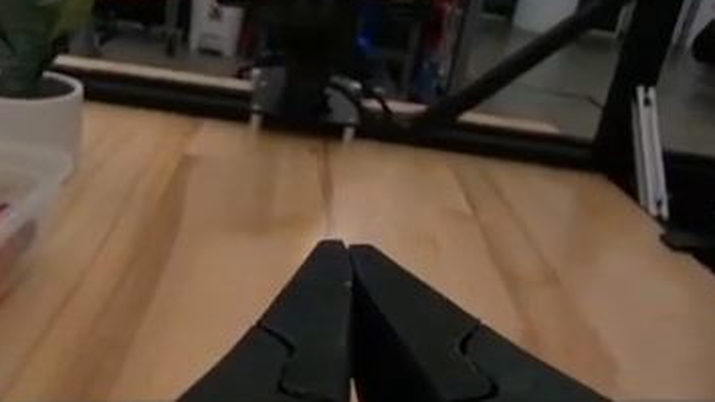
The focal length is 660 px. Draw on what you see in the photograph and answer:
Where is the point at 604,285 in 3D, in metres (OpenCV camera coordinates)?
(0.192, 0.066, 0.540)

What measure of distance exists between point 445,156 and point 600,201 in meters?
0.168

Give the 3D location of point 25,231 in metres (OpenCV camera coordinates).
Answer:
(-0.202, 0.019, 0.378)

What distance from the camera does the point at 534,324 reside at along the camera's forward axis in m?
0.466

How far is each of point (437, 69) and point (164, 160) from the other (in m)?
3.037

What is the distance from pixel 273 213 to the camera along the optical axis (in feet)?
1.804

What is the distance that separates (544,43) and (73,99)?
498mm

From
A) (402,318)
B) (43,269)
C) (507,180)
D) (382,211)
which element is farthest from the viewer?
(507,180)

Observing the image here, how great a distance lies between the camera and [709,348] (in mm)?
480

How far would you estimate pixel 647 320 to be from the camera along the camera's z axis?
49.9 cm

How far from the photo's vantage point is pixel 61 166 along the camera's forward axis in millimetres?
406

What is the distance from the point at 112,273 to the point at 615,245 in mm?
437

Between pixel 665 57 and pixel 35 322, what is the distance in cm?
68.7

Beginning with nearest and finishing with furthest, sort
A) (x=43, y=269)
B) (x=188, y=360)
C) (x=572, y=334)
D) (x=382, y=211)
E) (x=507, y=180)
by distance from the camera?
(x=188, y=360)
(x=43, y=269)
(x=572, y=334)
(x=382, y=211)
(x=507, y=180)

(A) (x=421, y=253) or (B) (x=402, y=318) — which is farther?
(A) (x=421, y=253)

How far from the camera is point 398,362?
0.075 m

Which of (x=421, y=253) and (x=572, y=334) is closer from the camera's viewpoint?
(x=572, y=334)

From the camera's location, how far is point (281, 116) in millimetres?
742

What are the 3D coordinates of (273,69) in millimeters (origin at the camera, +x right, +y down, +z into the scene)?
(-102, -157, 771)

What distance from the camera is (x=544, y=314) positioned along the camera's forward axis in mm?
481

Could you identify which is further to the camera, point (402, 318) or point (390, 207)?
point (390, 207)

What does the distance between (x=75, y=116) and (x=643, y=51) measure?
23.61 inches

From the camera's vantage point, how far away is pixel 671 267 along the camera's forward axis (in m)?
0.596
